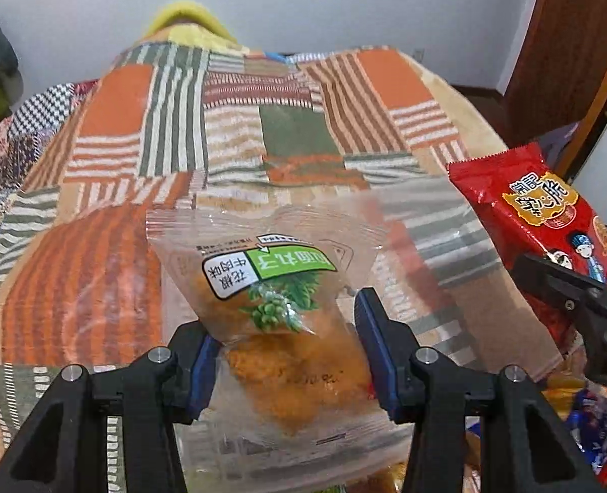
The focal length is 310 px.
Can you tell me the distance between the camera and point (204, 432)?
17.1 cm

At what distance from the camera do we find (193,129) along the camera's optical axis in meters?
0.409

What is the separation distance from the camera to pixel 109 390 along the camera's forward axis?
64 mm

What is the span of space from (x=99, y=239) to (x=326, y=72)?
50.6 centimetres

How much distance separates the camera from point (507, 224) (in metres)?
0.132

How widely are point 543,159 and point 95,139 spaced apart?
1.811ft

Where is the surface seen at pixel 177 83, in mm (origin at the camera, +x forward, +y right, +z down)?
(458, -223, -283)

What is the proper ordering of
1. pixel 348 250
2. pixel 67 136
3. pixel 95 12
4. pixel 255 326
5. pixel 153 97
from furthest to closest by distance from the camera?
pixel 95 12 → pixel 153 97 → pixel 67 136 → pixel 348 250 → pixel 255 326

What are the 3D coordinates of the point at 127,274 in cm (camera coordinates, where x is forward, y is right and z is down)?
(21.8, -13.9, 2.5)

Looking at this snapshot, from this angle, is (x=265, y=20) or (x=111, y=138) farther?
(x=265, y=20)

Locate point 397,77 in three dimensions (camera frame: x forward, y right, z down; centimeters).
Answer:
(52.3, 18.8, -32.5)

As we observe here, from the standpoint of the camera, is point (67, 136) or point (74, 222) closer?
point (74, 222)

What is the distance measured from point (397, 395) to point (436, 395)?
0.010 meters

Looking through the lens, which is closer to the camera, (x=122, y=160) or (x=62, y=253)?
(x=62, y=253)

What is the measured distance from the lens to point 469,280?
24.4 cm

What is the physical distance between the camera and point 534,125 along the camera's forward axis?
5.162 feet

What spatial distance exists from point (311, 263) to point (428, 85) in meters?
0.561

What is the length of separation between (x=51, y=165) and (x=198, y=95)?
0.270 m

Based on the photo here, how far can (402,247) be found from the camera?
26.9cm

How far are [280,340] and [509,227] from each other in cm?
12.3

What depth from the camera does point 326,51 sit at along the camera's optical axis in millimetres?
1352

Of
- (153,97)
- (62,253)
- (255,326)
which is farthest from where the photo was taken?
(153,97)

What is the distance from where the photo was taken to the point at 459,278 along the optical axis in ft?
0.807
